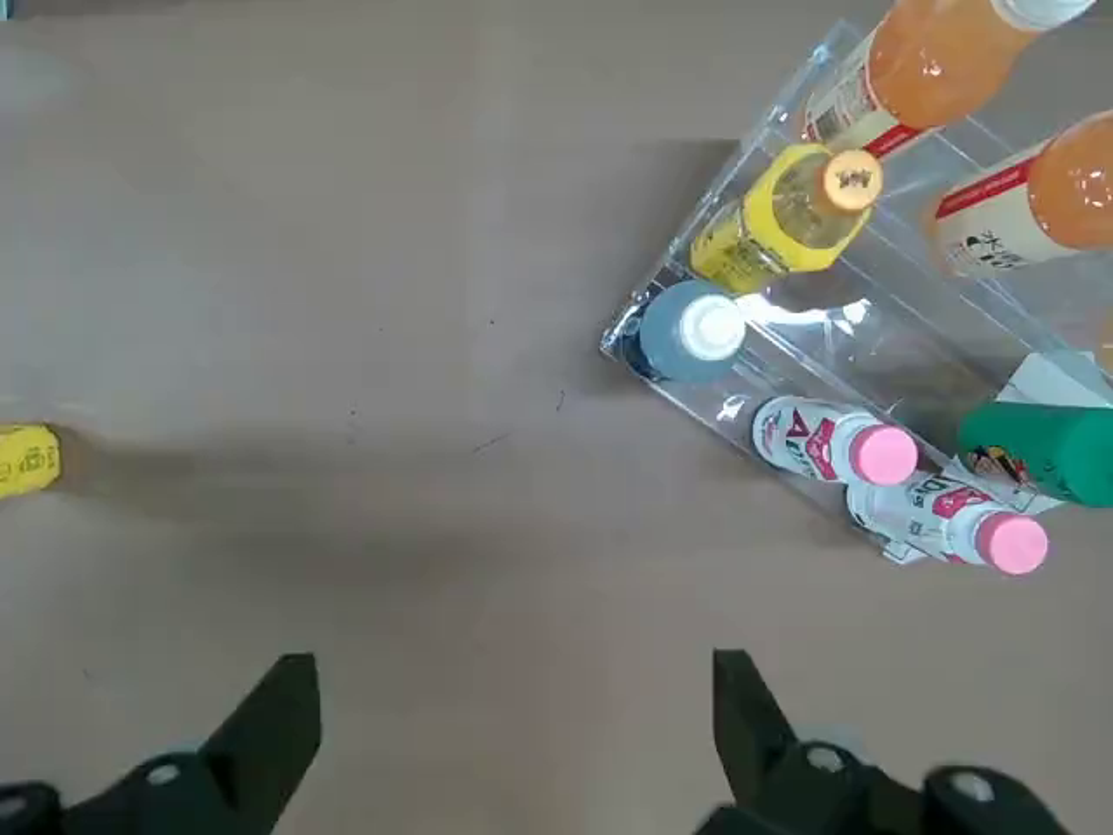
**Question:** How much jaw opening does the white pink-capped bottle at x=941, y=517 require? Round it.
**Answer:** 6 centimetres

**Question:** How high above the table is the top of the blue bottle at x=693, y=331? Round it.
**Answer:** 22 centimetres

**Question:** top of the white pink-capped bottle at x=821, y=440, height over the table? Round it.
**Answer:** 20 centimetres

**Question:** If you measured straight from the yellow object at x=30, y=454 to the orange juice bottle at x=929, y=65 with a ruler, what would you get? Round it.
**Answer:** 71 centimetres

